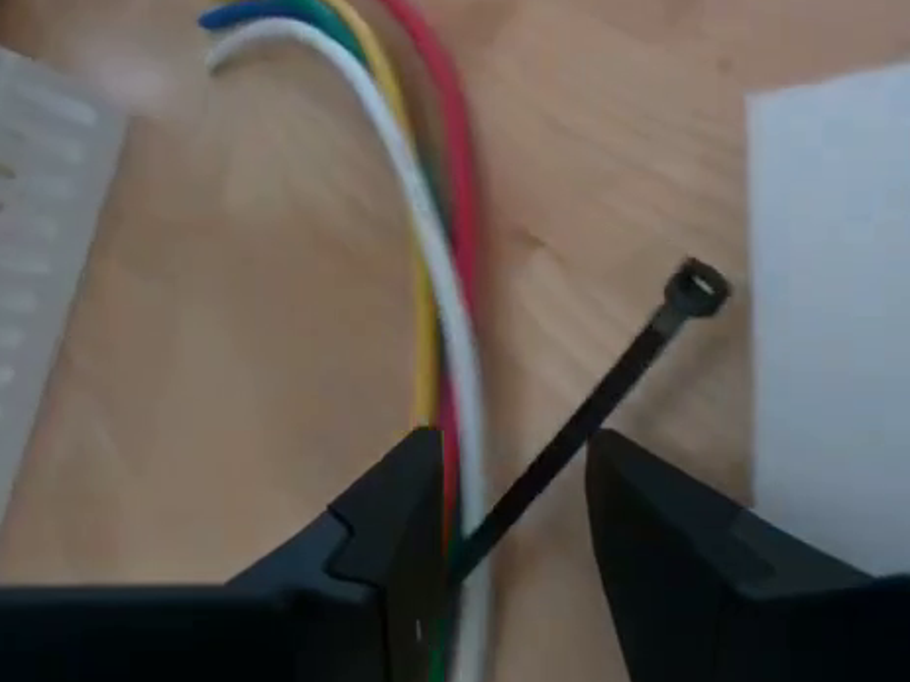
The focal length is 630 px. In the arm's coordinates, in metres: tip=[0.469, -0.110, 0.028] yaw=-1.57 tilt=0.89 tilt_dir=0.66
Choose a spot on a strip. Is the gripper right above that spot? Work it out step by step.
Strip: at (582, 411)
Spot straight below the gripper: (533, 457)
Offset right in the picture: about 0.012 m
Offset up in the picture: about 0.006 m
Picture right, in the arm's axes = (cos(yaw), sin(yaw)) = (cos(-1.57), sin(-1.57)) = (0.001, -1.000)
Picture up, in the arm's axes = (-sin(yaw), cos(yaw)) = (1.000, 0.001)
Move = offset right * picture right + offset up * picture up = 0.012 * (0.001, -1.000) + 0.006 * (1.000, 0.001) = (0.006, -0.012) m
New position = tip + move = (0.469, -0.110) + (0.006, -0.012) = (0.475, -0.122) m
Length of the move = sqrt(0.006^2 + (-0.012)^2) = 0.013 m
Lined up (within 0.02 m)? 0.013 < 0.02, so yes
